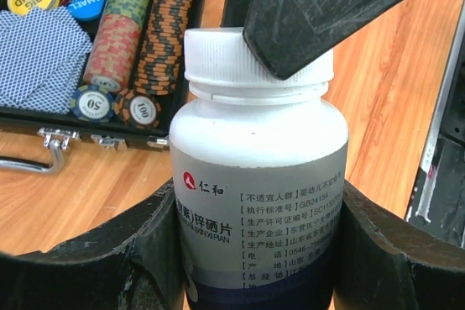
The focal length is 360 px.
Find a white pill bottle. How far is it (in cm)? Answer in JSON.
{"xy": [259, 134], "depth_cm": 8.2}
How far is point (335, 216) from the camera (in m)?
0.102
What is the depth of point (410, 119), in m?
0.421
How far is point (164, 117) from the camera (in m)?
0.351
